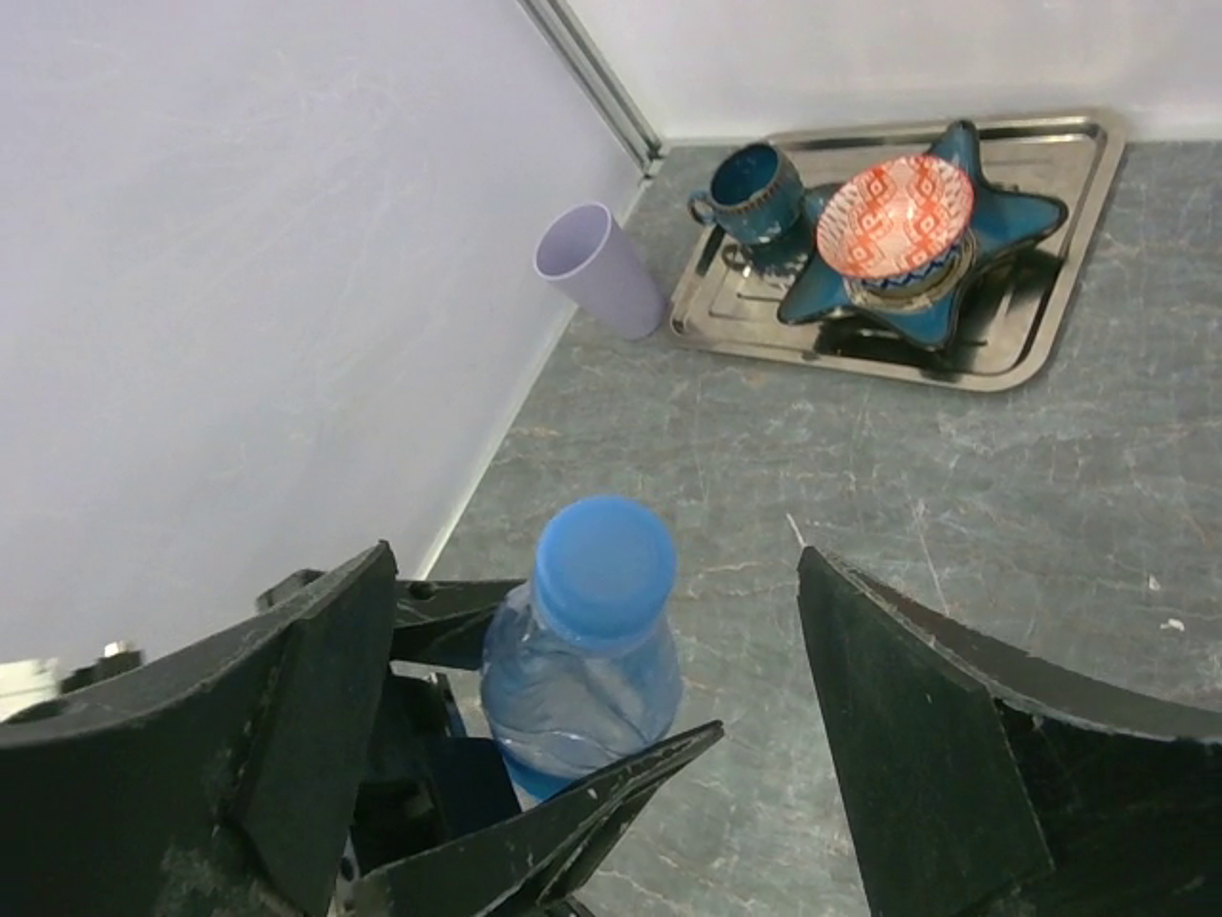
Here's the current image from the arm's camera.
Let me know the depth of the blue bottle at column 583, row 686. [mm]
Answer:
approximately 206 mm
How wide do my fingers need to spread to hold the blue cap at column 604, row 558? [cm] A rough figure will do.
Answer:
approximately 3 cm
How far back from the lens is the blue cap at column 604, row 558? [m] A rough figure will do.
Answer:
approximately 0.17 m
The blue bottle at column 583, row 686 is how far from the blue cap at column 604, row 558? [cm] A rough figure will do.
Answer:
approximately 6 cm
